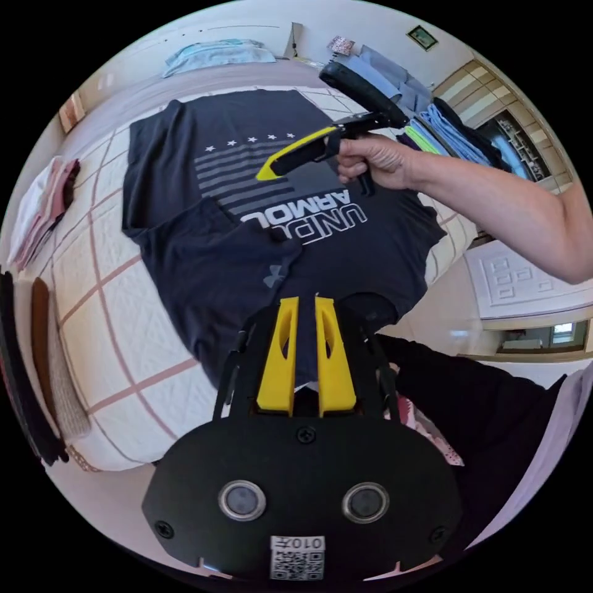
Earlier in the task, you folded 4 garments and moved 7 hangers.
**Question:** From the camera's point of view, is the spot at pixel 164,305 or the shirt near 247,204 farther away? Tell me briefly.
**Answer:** The shirt near 247,204, by depth.

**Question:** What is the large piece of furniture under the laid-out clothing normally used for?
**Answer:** Sleeping on

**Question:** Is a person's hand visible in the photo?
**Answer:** Yes, a person's hand is visible.

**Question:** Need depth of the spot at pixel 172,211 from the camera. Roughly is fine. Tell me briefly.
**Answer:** Close to 27cm.

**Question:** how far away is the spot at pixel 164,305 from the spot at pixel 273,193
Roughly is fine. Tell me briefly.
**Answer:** About 31cm.

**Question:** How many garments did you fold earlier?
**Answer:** You folded 4 garments earlier.

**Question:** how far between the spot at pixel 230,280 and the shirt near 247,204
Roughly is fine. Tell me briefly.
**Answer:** Roughly 16cm in a straight line.

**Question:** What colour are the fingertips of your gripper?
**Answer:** They are yellow.

